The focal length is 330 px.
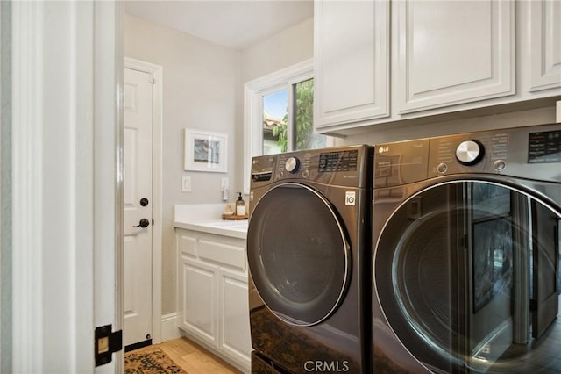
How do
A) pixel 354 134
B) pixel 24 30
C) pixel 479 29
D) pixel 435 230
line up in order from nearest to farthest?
1. pixel 24 30
2. pixel 435 230
3. pixel 479 29
4. pixel 354 134

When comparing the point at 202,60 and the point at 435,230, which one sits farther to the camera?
the point at 202,60

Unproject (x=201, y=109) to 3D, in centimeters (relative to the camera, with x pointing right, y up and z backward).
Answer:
(-68, 66, -284)

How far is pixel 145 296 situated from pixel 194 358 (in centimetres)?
61

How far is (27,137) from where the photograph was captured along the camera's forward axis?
408 mm

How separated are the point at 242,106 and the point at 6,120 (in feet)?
8.82

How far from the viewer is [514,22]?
3.74 feet

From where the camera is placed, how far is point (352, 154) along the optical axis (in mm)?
1202

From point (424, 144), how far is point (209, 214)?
84.3 inches

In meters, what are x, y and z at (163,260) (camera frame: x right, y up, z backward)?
(-0.92, -0.58, -2.62)

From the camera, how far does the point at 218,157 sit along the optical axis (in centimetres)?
295

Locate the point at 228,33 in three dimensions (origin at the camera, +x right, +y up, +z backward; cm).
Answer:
(-43, 125, -272)

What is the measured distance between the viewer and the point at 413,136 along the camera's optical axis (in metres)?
1.73

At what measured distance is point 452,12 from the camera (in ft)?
4.21

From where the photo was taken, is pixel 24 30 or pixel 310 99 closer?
pixel 24 30

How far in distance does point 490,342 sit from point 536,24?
3.33 ft

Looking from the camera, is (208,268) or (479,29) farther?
(208,268)

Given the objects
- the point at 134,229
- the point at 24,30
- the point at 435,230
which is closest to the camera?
the point at 24,30

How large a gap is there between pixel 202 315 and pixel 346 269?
1529mm

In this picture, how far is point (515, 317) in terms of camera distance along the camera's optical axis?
87 centimetres

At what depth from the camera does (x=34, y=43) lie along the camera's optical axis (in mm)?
413

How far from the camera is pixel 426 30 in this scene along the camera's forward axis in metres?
1.36

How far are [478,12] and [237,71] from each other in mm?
2216
